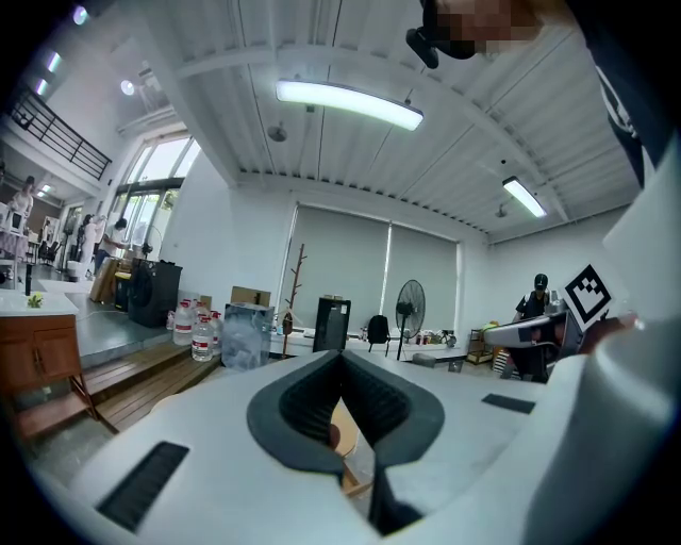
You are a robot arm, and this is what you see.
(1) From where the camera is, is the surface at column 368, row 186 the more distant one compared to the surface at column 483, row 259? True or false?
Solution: false
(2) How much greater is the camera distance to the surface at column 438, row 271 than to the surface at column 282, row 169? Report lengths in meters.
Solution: 0.75 m
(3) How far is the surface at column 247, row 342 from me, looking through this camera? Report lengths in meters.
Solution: 1.70 m
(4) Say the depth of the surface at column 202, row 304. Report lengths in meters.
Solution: 1.84 m
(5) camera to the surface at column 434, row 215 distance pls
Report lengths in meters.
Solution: 2.85 m
